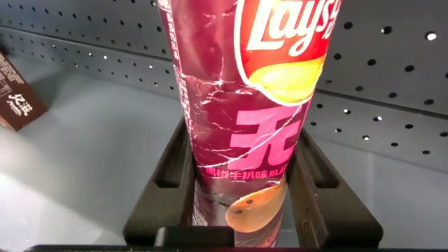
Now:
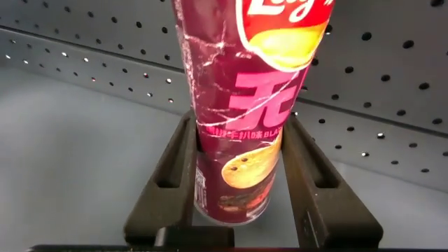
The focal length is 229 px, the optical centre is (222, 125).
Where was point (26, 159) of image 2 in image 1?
[94, 148]
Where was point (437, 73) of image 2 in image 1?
out of view
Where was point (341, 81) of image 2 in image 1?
[365, 73]
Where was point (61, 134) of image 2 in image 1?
[118, 127]
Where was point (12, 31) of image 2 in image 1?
[80, 44]
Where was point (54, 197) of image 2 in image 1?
[117, 178]
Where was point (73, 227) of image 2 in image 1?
[132, 201]
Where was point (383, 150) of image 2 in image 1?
[412, 139]
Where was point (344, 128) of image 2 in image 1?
[370, 118]
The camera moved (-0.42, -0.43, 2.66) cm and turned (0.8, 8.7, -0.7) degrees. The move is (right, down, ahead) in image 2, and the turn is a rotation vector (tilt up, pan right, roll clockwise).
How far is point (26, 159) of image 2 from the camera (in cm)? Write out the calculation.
In image 1: (94, 148)
Lens distortion: small
With the camera's turn undone = (94, 148) rotated by (-0.8, -8.7, 0.7) degrees = (43, 152)
Shift in x = 43 − 26 = 17 px
Pixels from centre = 43 − 222 = -179 px
Depth = (focal length × move right − pixels from centre × move ahead) / shift = (229 × (-0.42) − (-179) × 2.66) / 17 = (-96.18 − (-476.14)) / 17 = 379.96 / 17 = 22.4 cm
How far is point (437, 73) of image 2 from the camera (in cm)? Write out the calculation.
In image 1: out of view, so can't triangulate
Depth by eye ≈ 14.8 cm
